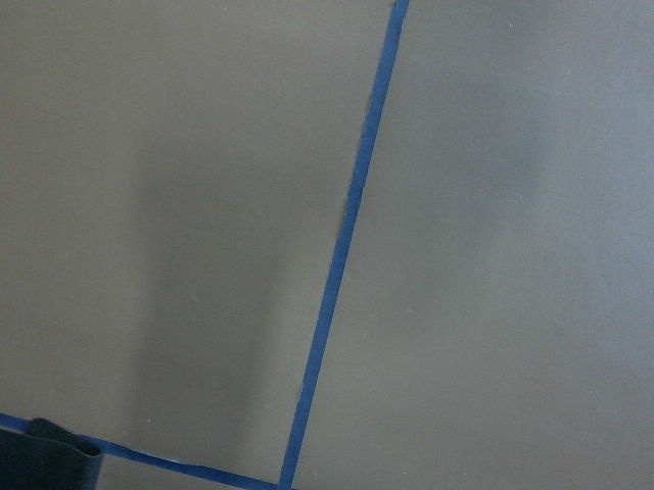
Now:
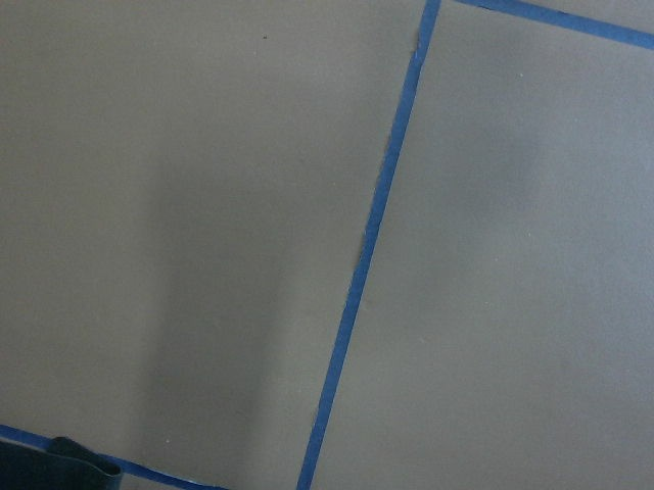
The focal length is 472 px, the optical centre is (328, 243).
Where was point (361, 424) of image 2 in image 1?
[348, 398]
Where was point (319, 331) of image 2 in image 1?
[302, 303]
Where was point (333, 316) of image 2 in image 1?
[316, 288]
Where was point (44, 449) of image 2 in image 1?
[22, 431]
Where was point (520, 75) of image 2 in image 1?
[509, 24]
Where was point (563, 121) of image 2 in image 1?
[556, 74]
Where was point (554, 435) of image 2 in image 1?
[549, 406]
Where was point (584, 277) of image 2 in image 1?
[579, 240]
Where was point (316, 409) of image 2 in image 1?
[301, 384]
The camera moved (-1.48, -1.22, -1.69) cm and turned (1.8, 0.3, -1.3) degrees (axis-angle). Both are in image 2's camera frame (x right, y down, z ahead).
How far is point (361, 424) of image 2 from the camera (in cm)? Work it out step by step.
Match in image 1: (348, 398)
Lens distortion: small
Without the rotation = (348, 398) rotated by (-1.8, -0.3, 1.3) degrees = (342, 415)
Parallax in x = 342 - 361 = -19 px
Pixels from centre = 342 - 328 = 14 px
Depth = (focal length × move right - pixels from centre × move ahead) / parallax = (472 × (-1.48) - 14 × (-1.69)) / (-19) = (-698.56 - (-23.66)) / (-19) = -674.9 / (-19) = 35.5 cm
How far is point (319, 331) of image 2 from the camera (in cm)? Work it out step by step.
Match in image 1: (302, 303)
Lens distortion: small
Without the rotation = (302, 303) rotated by (-1.8, -0.3, 1.3) degrees = (298, 318)
Parallax in x = 298 - 319 = -21 px
Pixels from centre = 298 - 328 = -30 px
Depth = (focal length × move right - pixels from centre × move ahead) / parallax = (472 × (-1.48) - (-30) × (-1.69)) / (-21) = (-698.56 - 50.7) / (-21) = -749.26 / (-21) = 35.7 cm
